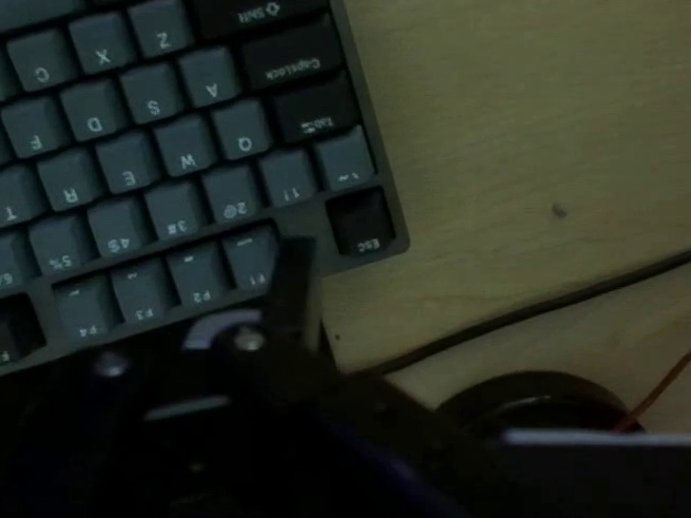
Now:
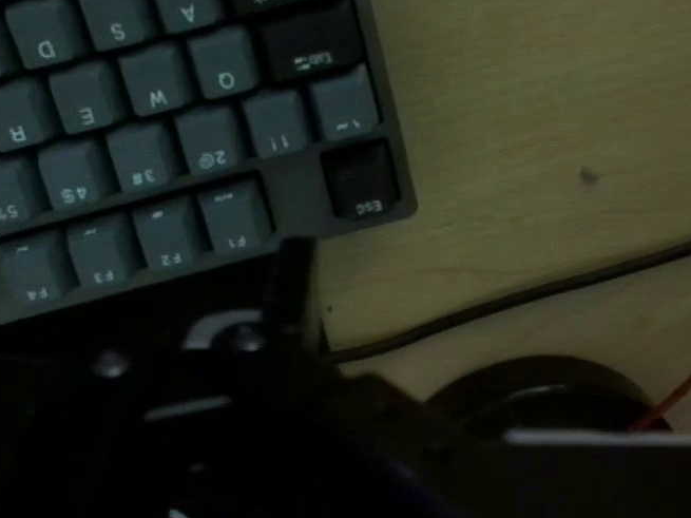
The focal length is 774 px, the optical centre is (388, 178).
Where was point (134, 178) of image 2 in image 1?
[169, 229]
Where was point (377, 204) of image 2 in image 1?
[375, 242]
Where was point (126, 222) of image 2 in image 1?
[162, 266]
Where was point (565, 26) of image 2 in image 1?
[530, 84]
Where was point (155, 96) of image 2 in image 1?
[185, 159]
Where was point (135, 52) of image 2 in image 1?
[168, 123]
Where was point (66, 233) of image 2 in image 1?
[111, 278]
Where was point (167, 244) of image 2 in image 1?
[197, 283]
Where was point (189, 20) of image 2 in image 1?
[213, 95]
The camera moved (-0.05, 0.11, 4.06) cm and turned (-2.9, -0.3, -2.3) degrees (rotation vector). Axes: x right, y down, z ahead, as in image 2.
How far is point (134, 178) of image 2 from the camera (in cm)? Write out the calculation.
Match in image 1: (169, 229)
Lens distortion: small
Corrected for the turn = (169, 229) rotated by (2.9, 0.3, 2.3) degrees = (173, 181)
Shift in x = 173 - 134 = 39 px
Pixels from centre = 173 - 388 = -215 px
Depth = (focal length × move right - pixels from centre × move ahead) / shift = (774 × (-0.05) - (-215) × 4.06) / 39 = (-38.7 - (-872.9)) / 39 = 834.2 / 39 = 21.4 cm
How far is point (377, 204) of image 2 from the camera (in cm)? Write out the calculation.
Match in image 1: (375, 242)
Lens distortion: small
Corrected for the turn = (375, 242) rotated by (2.9, 0.3, 2.3) degrees = (377, 202)
Shift in y = 202 - 204 = -2 px, too small to triangulate
Estimated depth ≈ 22.9 cm
